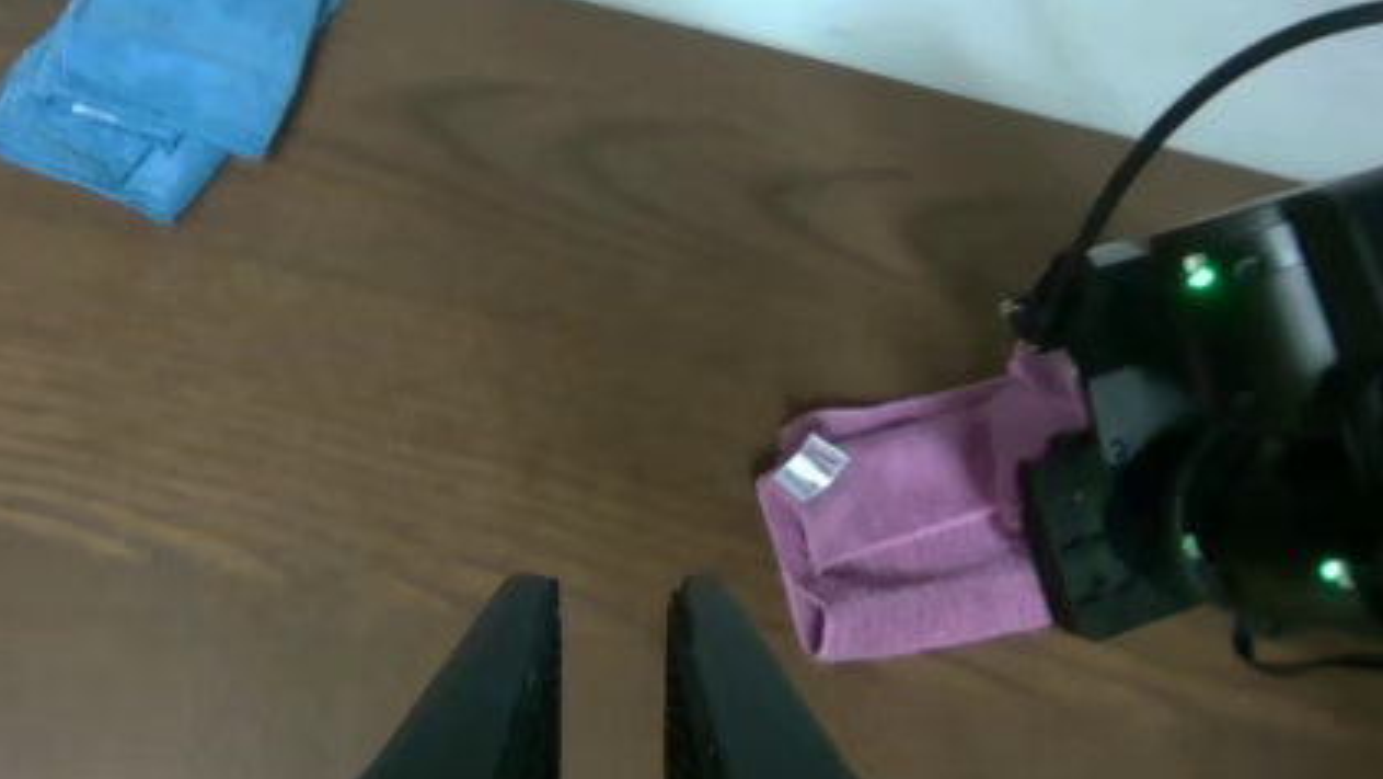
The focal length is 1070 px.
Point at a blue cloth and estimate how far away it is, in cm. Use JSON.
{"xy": [149, 87], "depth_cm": 50.7}
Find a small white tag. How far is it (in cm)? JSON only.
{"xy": [813, 465], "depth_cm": 52.0}
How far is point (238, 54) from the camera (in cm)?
52.6
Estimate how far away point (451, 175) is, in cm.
56.5
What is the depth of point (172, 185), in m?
0.51
